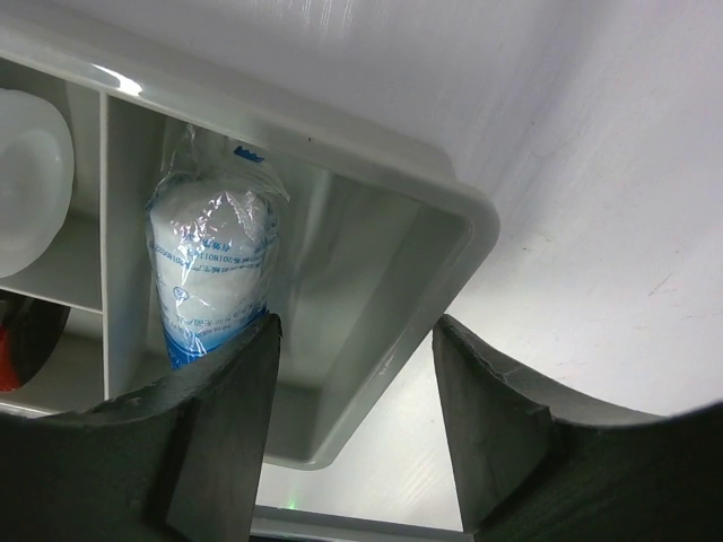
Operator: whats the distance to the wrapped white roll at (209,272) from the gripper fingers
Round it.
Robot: roughly 5 centimetres
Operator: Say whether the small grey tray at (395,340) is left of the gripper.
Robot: no
